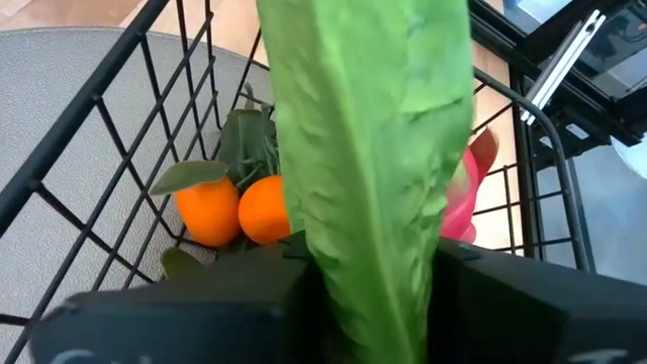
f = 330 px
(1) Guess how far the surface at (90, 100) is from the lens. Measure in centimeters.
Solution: About 9.1 centimeters.
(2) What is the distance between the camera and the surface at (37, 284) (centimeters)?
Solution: About 17.1 centimeters.
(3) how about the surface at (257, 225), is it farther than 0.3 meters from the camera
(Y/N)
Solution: N.
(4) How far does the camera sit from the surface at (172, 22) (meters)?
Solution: About 0.281 meters.
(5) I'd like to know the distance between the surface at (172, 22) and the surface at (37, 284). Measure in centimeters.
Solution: About 22.3 centimeters.
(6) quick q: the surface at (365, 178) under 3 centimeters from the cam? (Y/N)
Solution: N.
